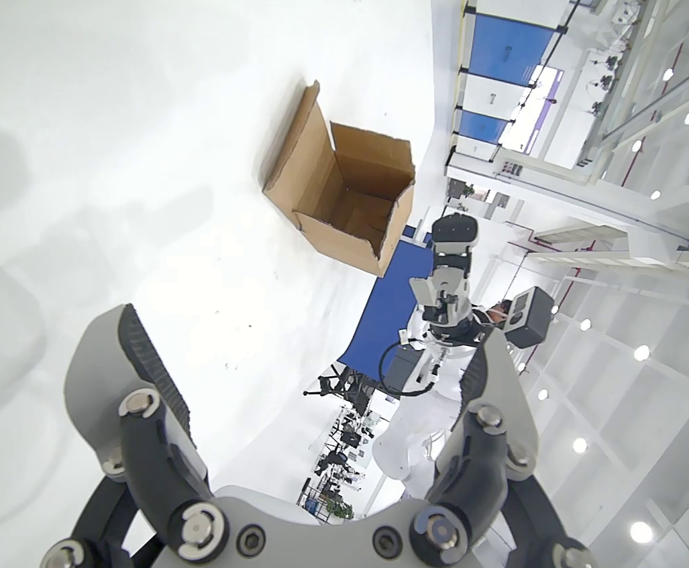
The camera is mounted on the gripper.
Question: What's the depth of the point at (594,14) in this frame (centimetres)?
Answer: 429.6 centimetres

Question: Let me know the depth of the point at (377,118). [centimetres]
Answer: 39.6 centimetres

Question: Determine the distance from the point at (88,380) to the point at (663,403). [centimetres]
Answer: 773.7 centimetres

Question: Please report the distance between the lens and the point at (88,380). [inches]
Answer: 2.8 inches

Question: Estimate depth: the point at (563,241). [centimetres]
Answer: 696.2 centimetres

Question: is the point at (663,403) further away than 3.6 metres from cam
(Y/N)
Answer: Y

